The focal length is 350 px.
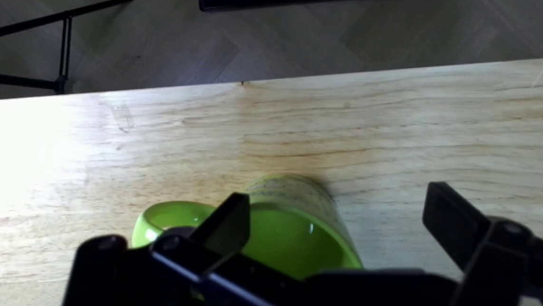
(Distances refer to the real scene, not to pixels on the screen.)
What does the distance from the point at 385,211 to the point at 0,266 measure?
28.9 centimetres

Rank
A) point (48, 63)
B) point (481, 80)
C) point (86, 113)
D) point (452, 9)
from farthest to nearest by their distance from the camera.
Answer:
point (48, 63)
point (452, 9)
point (86, 113)
point (481, 80)

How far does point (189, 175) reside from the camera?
0.806ft

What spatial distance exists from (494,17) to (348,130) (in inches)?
33.73

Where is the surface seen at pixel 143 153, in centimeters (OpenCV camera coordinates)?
(-9.1, 0.1, 24.7)

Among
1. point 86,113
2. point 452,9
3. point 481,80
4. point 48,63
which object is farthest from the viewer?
point 48,63

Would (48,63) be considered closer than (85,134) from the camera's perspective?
No

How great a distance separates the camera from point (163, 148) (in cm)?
24.5

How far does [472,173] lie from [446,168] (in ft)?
0.056

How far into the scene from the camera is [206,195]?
246 mm

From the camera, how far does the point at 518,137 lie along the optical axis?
22.5cm

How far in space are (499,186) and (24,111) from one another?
33.2 cm

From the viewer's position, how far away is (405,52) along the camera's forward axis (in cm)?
88.5

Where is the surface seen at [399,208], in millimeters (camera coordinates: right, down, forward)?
(86, 37, 236)

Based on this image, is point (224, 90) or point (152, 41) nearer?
point (224, 90)

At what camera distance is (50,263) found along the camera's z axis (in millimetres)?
261

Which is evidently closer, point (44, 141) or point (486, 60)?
point (44, 141)

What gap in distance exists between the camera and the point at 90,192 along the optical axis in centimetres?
25.3

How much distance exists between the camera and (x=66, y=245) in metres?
0.258

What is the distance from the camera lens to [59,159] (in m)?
0.253

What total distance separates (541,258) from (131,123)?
23.5 cm

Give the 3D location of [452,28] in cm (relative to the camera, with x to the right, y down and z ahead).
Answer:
(44.8, -30.8, 87.0)

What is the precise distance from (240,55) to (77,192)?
725 millimetres
